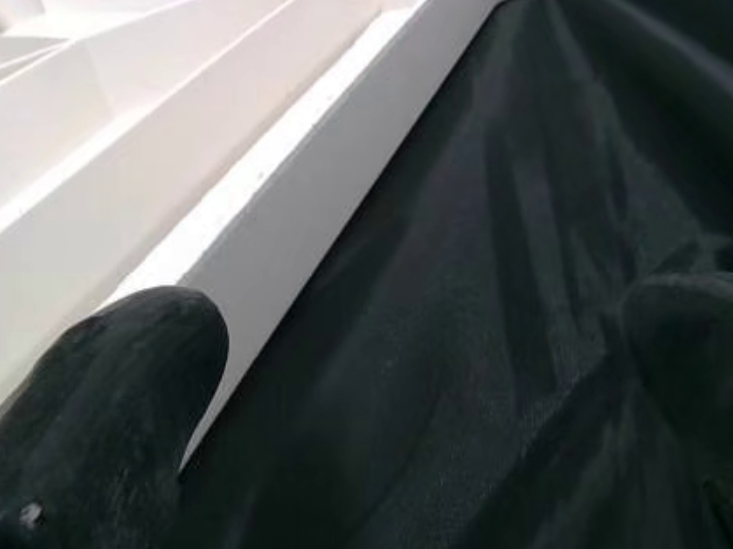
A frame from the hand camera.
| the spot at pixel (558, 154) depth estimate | 19.7 cm. |
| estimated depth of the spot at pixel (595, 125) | 20.6 cm. |
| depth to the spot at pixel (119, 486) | 6.8 cm. |
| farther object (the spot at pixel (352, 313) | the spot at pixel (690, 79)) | The spot at pixel (690, 79). |
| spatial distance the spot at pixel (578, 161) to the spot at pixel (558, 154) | 0.6 cm. |
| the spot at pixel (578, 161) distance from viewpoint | 19.3 cm. |
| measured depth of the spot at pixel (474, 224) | 17.6 cm. |
